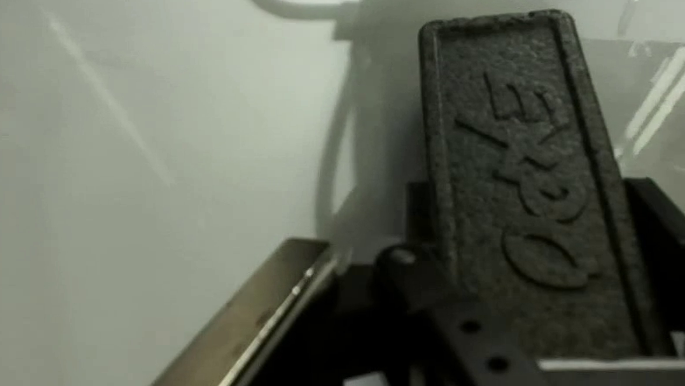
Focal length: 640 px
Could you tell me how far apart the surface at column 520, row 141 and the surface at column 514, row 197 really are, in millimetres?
17
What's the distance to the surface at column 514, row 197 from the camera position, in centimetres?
15.3
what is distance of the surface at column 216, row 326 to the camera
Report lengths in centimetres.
10.6
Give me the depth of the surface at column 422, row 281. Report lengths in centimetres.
11.3
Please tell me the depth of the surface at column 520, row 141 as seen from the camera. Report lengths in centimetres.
16.0
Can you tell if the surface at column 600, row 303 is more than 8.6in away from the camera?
No.
